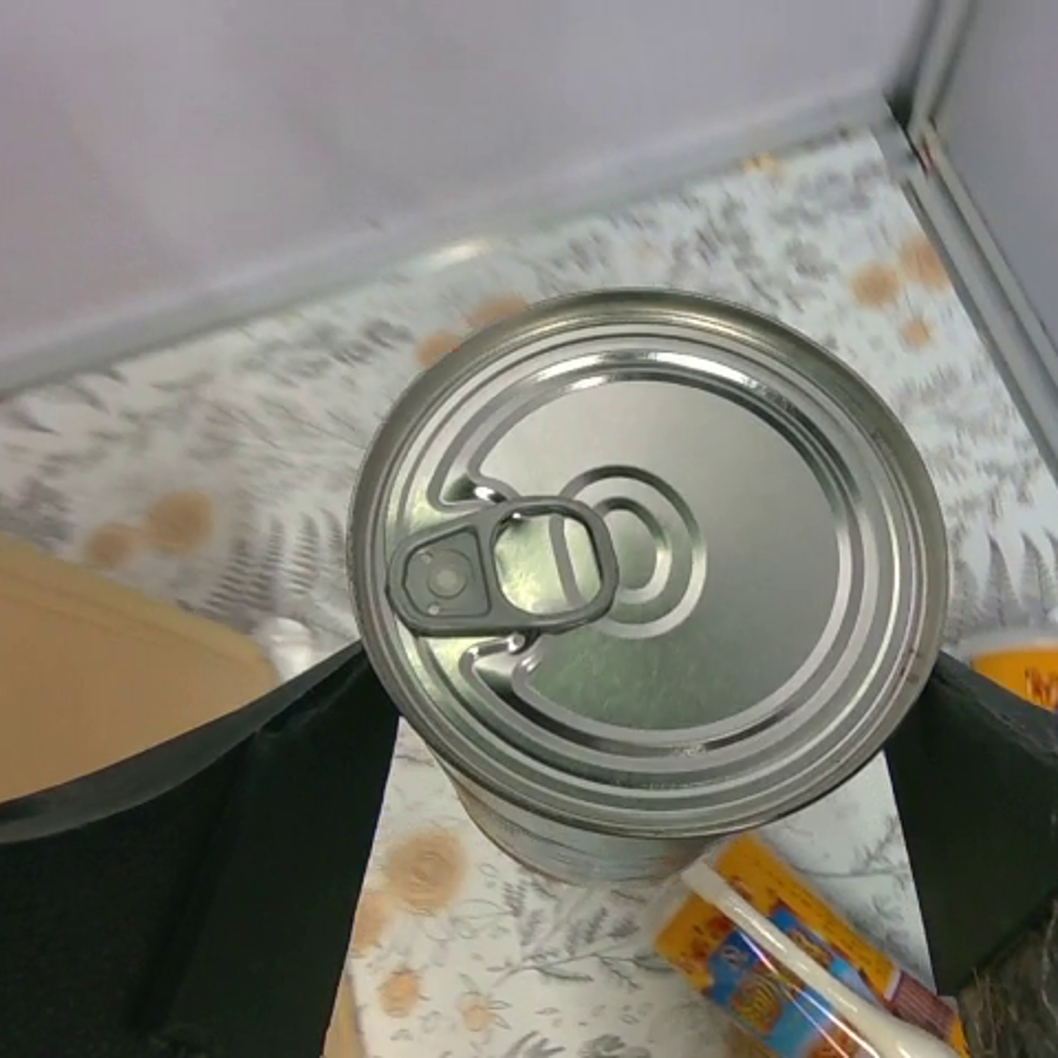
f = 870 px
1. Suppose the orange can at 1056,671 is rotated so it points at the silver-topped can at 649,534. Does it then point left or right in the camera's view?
left
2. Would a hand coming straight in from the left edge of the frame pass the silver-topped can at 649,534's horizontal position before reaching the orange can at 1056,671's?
yes
